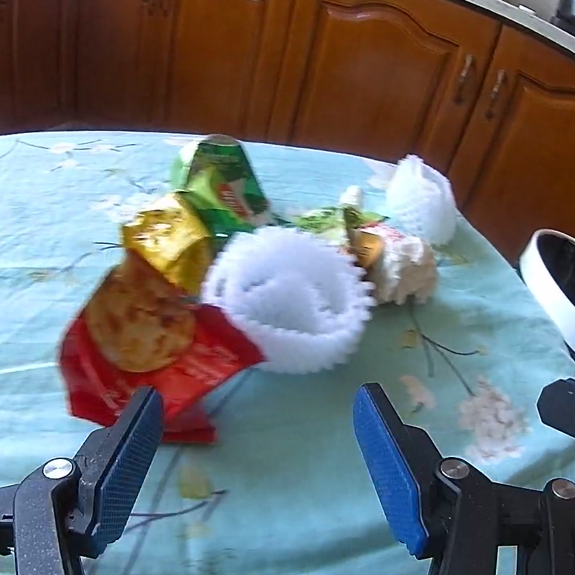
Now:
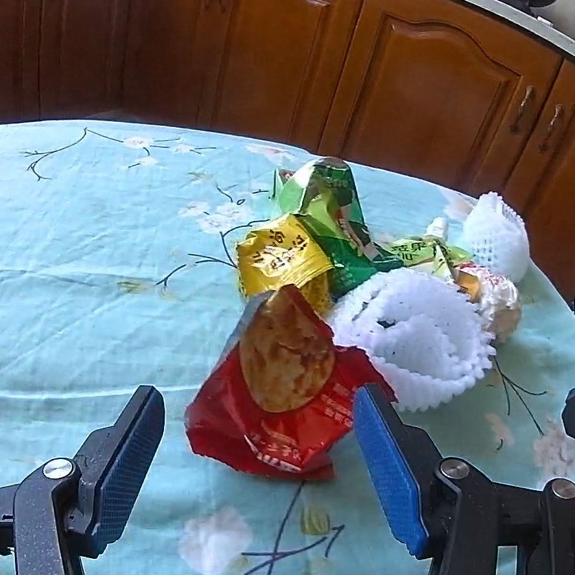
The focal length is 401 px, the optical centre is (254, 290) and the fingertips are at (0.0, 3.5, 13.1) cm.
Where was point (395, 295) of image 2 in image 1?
[262, 254]
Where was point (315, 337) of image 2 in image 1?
[169, 298]
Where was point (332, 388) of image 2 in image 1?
[194, 348]
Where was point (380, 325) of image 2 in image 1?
[246, 285]
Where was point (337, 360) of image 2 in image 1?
[197, 319]
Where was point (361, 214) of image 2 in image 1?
[260, 188]
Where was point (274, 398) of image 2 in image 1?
[134, 359]
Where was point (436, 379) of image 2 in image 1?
[304, 333]
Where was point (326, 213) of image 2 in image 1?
[207, 187]
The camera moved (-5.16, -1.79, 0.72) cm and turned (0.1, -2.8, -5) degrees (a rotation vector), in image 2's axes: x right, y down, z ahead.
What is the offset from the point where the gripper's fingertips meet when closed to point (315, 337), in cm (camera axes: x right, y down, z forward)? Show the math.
Match in image 1: (169, 298)
Lens distortion: small
Corrected for the turn = (169, 298) rotated by (-0.1, 2.8, 5) degrees = (189, 292)
Shift in x = 189 − 315 = -126 px
Pixels from centre = 189 − 254 = -65 px
Depth = (focal length × move right − pixels from centre × move ahead) / shift = (401 × (-5.16) − (-65) × 0.72) / (-126) = (-2069.16 − (-46.8)) / (-126) = -2022.36 / (-126) = 16.1 cm
Right of the camera = (x − centre x) × depth / focal length = (315 − 254) × 16.1 / 401 = 2.4 cm
Down from the camera = (y − centre y) × depth / focal length = (337 − 290) × 16.1 / 401 = 1.9 cm
Offset = (right, down, depth) − fingertips = (2.4, 1.9, 16.1) − (0.0, 3.5, 13.1) = (2.4, -1.6, 3.0) cm
Is that point where the fingertips would close? no
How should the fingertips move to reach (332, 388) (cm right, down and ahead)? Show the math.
Match in image 1: (194, 348)
Lens distortion: small
Corrected for the turn = (194, 348) rotated by (-0.1, 2.8, 5) degrees = (209, 344)
Shift in x = 209 − 332 = -123 px
Pixels from centre = 209 − 254 = -45 px
Depth = (focal length × move right − pixels from centre × move ahead) / shift = (401 × (-5.16) − (-45) × 0.72) / (-123) = (-2069.16 − (-32.4)) / (-123) = -2036.76 / (-123) = 16.6 cm
Right of the camera ≈ 3.3 cm
Down from the camera ≈ 4.2 cm
Offset = (right, down, depth) − fingertips = (3.3, 4.2, 16.6) − (0.0, 3.5, 13.1) = (3.3, 0.7, 3.5) cm
Is that point where the fingertips would close? no
